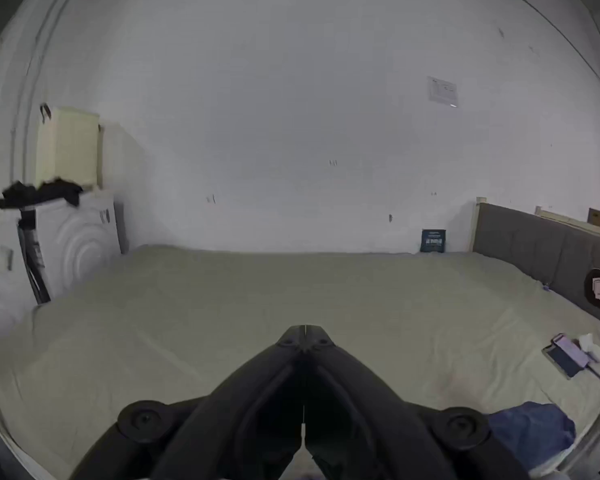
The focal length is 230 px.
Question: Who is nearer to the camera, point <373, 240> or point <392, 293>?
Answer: point <392, 293>

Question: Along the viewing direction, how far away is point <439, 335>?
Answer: 0.51 m

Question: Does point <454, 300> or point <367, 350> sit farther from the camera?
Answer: point <454, 300>

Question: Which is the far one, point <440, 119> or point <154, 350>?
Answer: point <440, 119>

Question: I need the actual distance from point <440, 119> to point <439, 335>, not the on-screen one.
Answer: 1.19 m

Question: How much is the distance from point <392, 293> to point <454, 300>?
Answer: 0.23 m

